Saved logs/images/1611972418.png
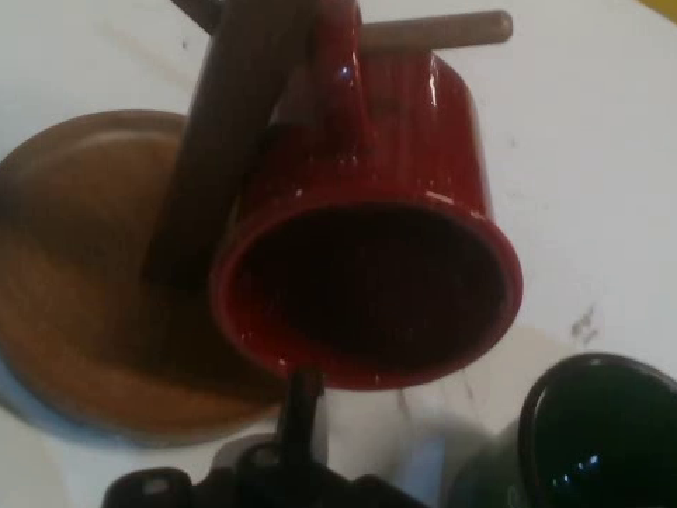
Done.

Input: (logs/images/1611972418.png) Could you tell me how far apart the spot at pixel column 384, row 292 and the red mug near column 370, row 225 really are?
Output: 28 millimetres
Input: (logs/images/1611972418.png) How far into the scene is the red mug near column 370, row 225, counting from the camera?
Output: 325 millimetres
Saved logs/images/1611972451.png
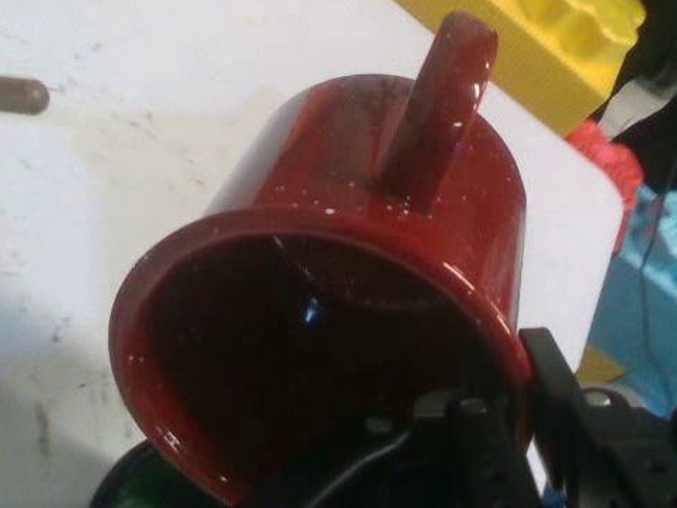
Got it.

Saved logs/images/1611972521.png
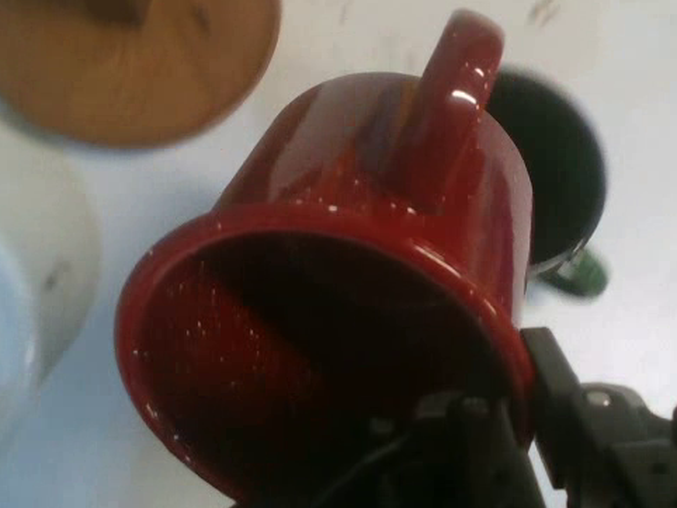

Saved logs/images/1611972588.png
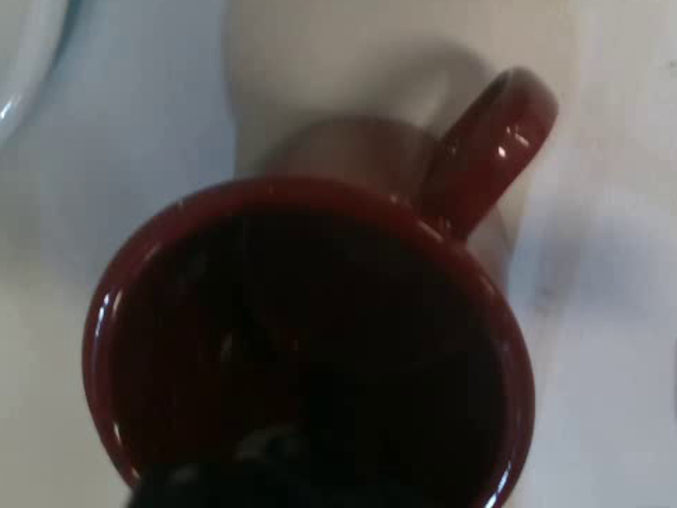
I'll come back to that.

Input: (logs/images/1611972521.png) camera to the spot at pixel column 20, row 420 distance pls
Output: 334 millimetres
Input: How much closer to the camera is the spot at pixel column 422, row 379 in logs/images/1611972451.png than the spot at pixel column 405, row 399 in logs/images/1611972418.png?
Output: 130 millimetres
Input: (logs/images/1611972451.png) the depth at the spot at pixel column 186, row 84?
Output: 479 millimetres
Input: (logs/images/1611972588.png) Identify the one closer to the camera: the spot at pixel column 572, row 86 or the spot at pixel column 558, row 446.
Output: the spot at pixel column 572, row 86
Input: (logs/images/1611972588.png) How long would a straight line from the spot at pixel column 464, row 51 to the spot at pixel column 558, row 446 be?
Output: 132 millimetres
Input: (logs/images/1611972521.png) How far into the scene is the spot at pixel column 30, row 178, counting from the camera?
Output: 401 millimetres
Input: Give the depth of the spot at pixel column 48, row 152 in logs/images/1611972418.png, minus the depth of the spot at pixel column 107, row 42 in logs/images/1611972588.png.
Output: 87 millimetres
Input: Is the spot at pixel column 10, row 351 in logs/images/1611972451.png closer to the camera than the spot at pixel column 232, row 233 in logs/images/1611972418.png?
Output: no
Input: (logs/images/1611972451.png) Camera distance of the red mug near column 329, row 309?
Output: 242 millimetres
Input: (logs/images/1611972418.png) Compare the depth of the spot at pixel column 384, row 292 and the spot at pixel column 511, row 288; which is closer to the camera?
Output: the spot at pixel column 511, row 288
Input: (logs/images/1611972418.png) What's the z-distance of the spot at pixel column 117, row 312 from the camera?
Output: 318 millimetres
